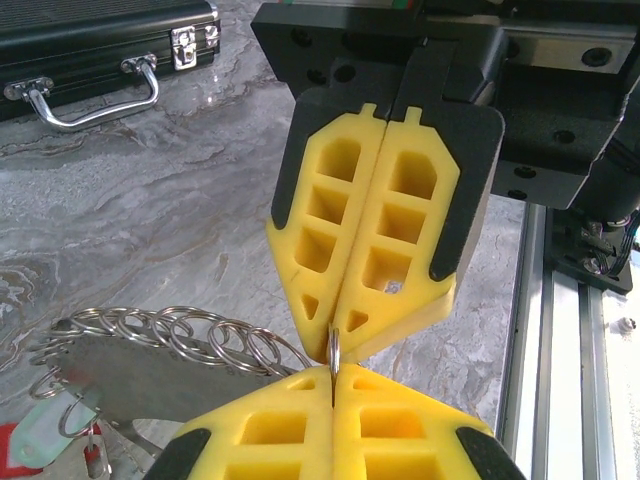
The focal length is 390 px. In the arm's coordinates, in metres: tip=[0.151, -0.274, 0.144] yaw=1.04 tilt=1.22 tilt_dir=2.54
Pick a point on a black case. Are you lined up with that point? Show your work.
Black case: pixel (72, 42)
Where the gripper would land if lowered vertically: below the image
Error right in the image ≈ -0.203 m
Error up in the image ≈ 0.297 m
Image right, in the arm's axes = (cos(yaw), sin(yaw)) = (cos(1.04), sin(1.04)) = (0.506, 0.862)
Image up, in the arm's axes = (-sin(yaw), cos(yaw)) = (-0.862, 0.506)
Move = error right × image right + error up × image up = -0.203 × (0.506, 0.862) + 0.297 × (-0.862, 0.506) = (-0.359, -0.025) m
Target = tip + move = (0.151, -0.274) + (-0.359, -0.025) = (-0.208, -0.299) m
Length of the move = √((-0.359)² + (-0.025)²) = 0.360 m
Lined up (within 0.02 m)? 0.360 ≥ 0.02, so no
